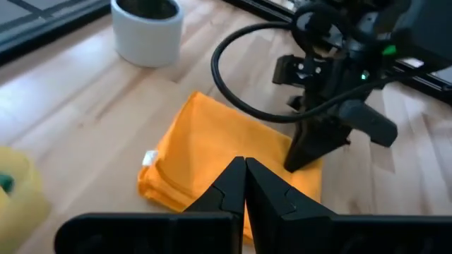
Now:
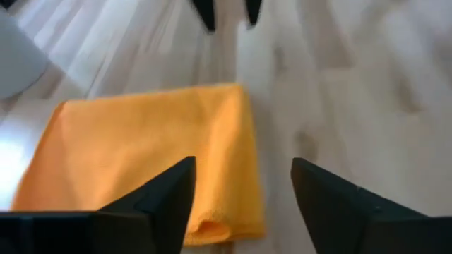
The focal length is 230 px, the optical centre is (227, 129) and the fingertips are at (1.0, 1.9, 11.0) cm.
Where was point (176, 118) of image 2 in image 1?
[270, 153]
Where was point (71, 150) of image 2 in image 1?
[194, 131]
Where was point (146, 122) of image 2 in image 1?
[250, 143]
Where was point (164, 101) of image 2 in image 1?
[265, 135]
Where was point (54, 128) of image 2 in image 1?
[187, 108]
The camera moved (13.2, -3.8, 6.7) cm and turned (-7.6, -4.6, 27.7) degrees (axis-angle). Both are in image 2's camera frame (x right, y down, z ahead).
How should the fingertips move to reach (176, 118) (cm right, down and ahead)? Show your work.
Match in image 1: (270, 153)
Lens distortion: small
Without the rotation = (270, 153) rotated by (7.6, 4.6, -27.7) degrees = (288, 96)
Disparity in x = 288 − 176 = 112 px
Pixels from centre = 288 − 227 = 61 px
Depth = (focal length × move right − pixels from centre × move ahead) / disparity = (230 × 13.2 − 61 × 6.7) / 112 = (3036 − 408.7) / 112 = 2627.3 / 112 = 23.5 cm
Right of the camera = (x − centre x) × depth / focal length = (176 − 227) × 23.5 / 230 = -5.2 cm
Down from the camera = (y − centre y) × depth / focal length = (118 − 129) × 23.5 / 230 = -1.1 cm
Offset = (right, down, depth) − fingertips = (-5.2, -1.1, 23.5) − (1.0, 1.9, 11.0) = (-6.2, -3.0, 12.5) cm
Would the fingertips close on that exact spot? no
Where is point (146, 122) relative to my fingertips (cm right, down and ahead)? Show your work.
Match in image 1: (250, 143)
Lens distortion: small
Without the rotation = (250, 143) rotated by (7.6, 4.6, -27.7) degrees = (265, 97)
Disparity in x = 265 − 146 = 119 px
Pixels from centre = 265 − 227 = 38 px
Depth = (focal length × move right − pixels from centre × move ahead) / disparity = (230 × 13.2 − 38 × 6.7) / 119 = (3036 − 254.6) / 119 = 2781.4 / 119 = 23.4 cm
Right of the camera = (x − centre x) × depth / focal length = (146 − 227) × 23.4 / 230 = -8.2 cm
Down from the camera = (y − centre y) × depth / focal length = (122 − 129) × 23.4 / 230 = -0.7 cm
Offset = (right, down, depth) − fingertips = (-8.2, -0.7, 23.4) − (1.0, 1.9, 11.0) = (-9.2, -2.6, 12.4) cm
Would the fingertips close on that exact spot? no
